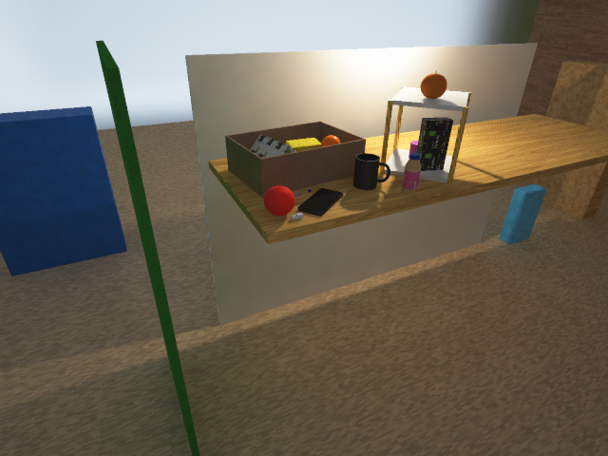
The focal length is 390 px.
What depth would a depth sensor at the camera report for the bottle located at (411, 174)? about 115 cm
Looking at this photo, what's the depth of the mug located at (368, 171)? about 117 cm
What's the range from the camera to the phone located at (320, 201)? about 110 cm
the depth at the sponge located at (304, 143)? about 130 cm
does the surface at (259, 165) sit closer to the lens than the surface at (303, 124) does yes
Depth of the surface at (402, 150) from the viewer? about 149 cm
